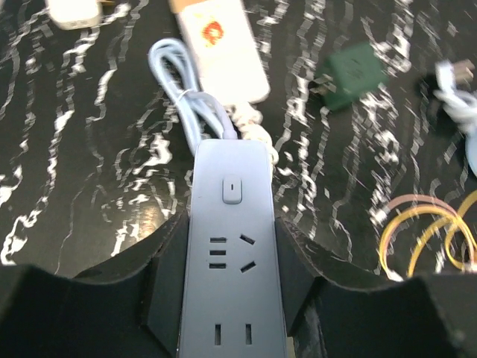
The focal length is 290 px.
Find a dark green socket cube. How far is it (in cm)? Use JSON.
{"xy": [352, 72], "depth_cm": 33.6}
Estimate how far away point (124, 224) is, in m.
0.35
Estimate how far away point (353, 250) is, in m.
0.38
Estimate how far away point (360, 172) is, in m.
0.39
